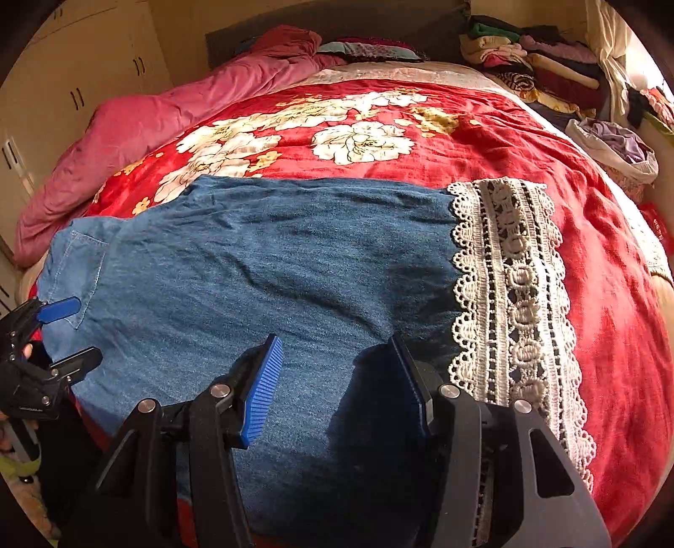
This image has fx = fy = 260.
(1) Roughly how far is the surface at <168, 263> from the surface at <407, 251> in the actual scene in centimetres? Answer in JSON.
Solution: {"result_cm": 16.0}
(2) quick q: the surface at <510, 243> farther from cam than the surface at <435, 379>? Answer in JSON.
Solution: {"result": true}
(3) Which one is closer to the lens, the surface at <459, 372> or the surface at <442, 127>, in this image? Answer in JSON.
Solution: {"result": "surface at <459, 372>"}
